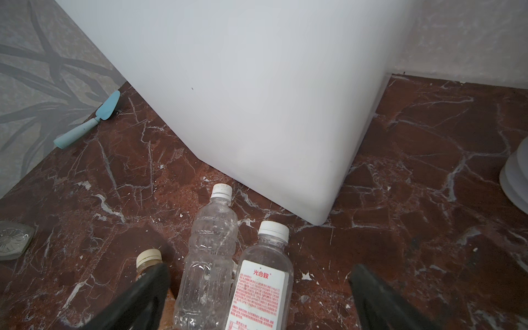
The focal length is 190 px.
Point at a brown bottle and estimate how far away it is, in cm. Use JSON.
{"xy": [149, 258], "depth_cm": 26.5}
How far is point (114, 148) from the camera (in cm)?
45.1
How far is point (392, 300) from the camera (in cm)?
6.7
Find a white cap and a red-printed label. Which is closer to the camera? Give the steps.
White cap: pixel (272, 228), depth ≈ 23.4 cm
Red-printed label: pixel (257, 305), depth ≈ 19.4 cm
Comparison: 19.4 < 23.4
Closer to the camera: red-printed label
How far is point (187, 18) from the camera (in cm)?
8.8
